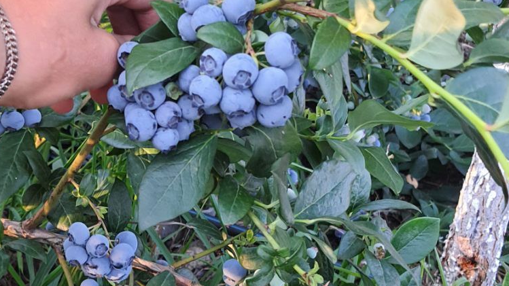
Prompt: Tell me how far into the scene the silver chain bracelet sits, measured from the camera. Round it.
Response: 58 centimeters.

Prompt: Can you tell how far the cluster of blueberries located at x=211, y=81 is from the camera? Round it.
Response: 48 centimeters.

